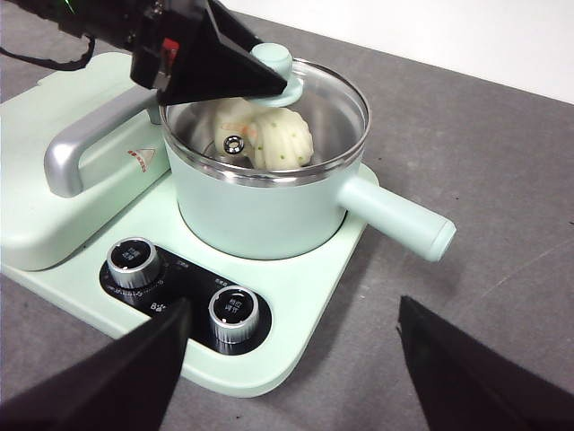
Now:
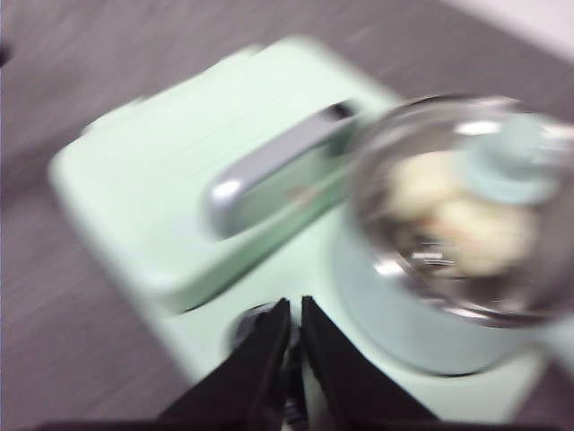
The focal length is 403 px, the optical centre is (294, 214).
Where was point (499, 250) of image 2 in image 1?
[292, 149]
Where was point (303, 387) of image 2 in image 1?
[171, 295]
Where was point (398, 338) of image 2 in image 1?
[236, 231]
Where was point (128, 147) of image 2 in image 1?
out of view
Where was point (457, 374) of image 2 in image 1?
[293, 256]
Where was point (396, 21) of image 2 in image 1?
hidden
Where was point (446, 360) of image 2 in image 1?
[276, 240]
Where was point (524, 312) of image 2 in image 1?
[302, 171]
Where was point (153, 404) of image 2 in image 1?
[42, 366]
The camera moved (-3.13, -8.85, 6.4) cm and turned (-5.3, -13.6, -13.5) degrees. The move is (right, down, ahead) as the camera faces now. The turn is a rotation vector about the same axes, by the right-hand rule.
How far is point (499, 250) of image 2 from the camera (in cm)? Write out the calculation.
Same point in image 1: (292, 149)
Lens distortion: small
Corrected for the turn = (292, 149) rotated by (5.3, 13.6, 13.5) degrees = (410, 121)
Disparity in y = 121 - 250 = -129 px
Pixels from centre = 121 - 214 = -93 px
Depth = (focal length * move down - pixels from centre * move ahead) / disparity = (403 * (-8.85) - (-93) * 6.4) / (-129) = (-3566.55 - (-595.2)) / (-129) = -2971.35 / (-129) = 23.0 cm
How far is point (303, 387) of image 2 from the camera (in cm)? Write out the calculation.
Same point in image 1: (171, 295)
Lens distortion: small
Corrected for the turn = (171, 295) rotated by (5.3, 13.6, 13.5) degrees = (260, 236)
Disparity in y = 236 - 387 = -151 px
Pixels from centre = 236 - 214 = 22 px
Depth = (focal length * move down - pixels from centre * move ahead) / disparity = (403 * (-8.85) - 22 * 6.4) / (-151) = (-3566.55 - 140.8) / (-151) = -3707.35 / (-151) = 24.6 cm
